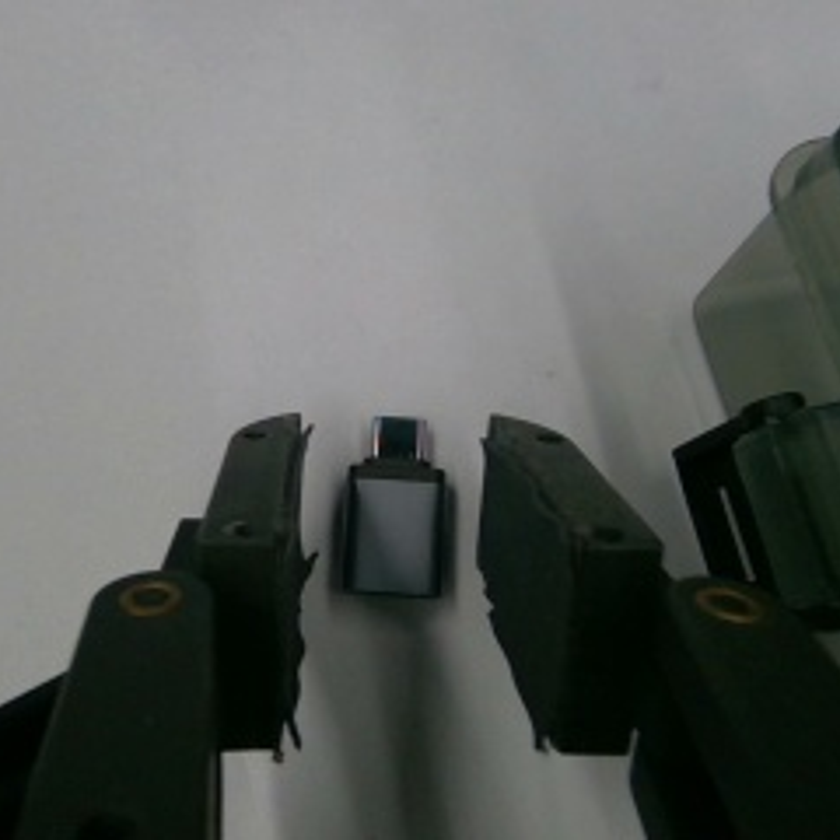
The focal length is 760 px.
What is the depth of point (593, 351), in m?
0.121
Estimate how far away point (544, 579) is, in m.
0.073
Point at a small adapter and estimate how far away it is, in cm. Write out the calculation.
Position in the image: (397, 484)
Edge pixels: (395, 418), (395, 593)
Span in the image = 593 − 418 = 175 px
Physical span ≈ 2.6 cm
Distance = focal length × physical span ÷ span in the image = 760 × 2.6 ÷ 175 = 11.3 cm
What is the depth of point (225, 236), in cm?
13.1
